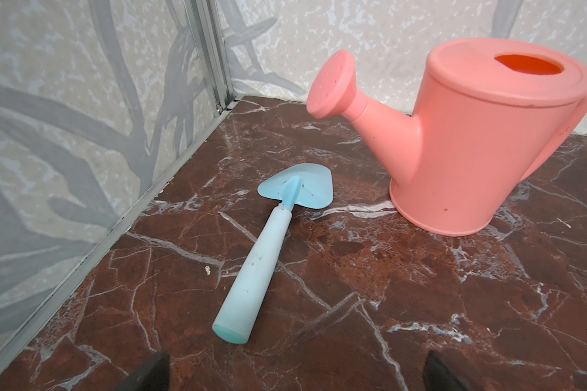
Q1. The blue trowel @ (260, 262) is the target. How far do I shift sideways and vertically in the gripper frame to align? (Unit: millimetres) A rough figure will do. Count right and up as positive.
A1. -24, -23

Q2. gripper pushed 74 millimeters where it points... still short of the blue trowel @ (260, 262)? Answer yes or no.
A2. yes

